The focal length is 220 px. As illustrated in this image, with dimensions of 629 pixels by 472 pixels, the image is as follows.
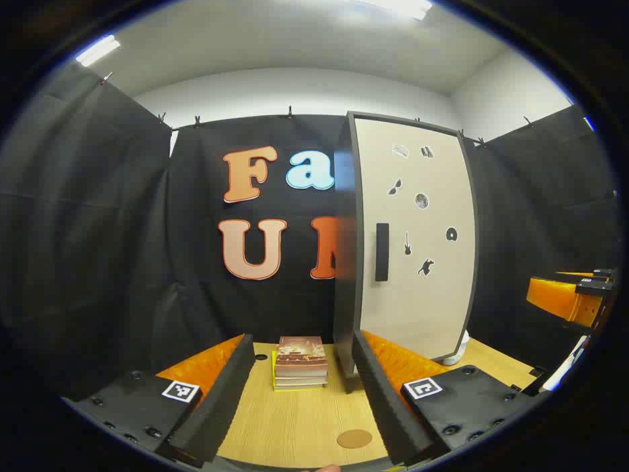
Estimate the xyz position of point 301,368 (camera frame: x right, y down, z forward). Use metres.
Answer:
(-0.033, 0.466, 0.544)

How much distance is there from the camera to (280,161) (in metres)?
1.01

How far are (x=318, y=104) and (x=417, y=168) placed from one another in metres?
1.16

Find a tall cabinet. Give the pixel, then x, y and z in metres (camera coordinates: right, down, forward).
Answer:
[415,244], at (0.253, 0.021, 0.490)

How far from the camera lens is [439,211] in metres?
0.49

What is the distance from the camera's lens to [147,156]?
28.81 inches

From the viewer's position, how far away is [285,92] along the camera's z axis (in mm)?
1213

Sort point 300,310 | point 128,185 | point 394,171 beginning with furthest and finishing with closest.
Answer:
1. point 300,310
2. point 128,185
3. point 394,171

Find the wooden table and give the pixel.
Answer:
(301,424)

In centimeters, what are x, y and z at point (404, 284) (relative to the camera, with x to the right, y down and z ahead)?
(22.6, 13.6, 48.7)

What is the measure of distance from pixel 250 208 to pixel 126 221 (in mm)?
592

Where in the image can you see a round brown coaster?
[355,437]

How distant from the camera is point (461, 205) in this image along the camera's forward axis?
0.50 metres

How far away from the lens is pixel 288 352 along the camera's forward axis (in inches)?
26.00

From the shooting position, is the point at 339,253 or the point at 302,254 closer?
the point at 339,253

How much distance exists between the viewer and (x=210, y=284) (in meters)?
0.97

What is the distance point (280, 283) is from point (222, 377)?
0.91 m

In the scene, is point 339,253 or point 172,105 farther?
point 172,105

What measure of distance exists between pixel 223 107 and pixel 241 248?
1.05m

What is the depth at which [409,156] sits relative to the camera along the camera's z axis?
0.50 m
